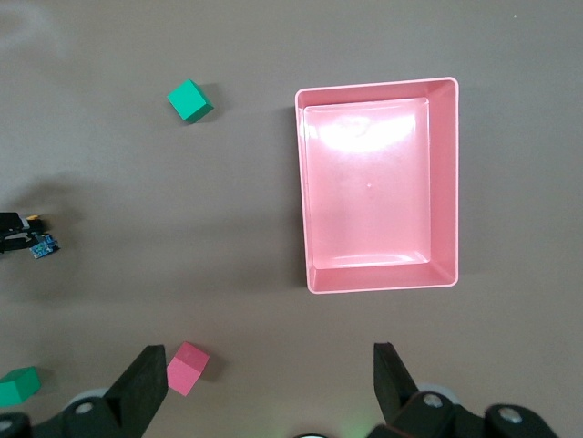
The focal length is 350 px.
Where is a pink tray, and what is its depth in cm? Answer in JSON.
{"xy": [377, 141], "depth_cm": 62.6}
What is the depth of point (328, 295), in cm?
68.0
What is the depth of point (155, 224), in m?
0.673
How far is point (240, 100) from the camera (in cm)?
62.6
